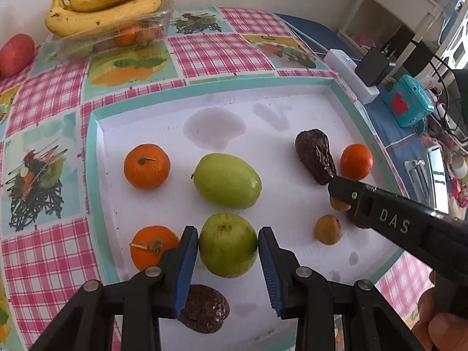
Find the true width of the green fruit at pixel (x=226, y=181). A rough figure will do.
=> 50 mm
What is the depth value of the tray at pixel (x=265, y=112)? A rough figure will do.
=> 223 mm
Nearer to camera: the green fruit at pixel (x=226, y=181), or the tangerine at pixel (x=356, y=160)?
=> the green fruit
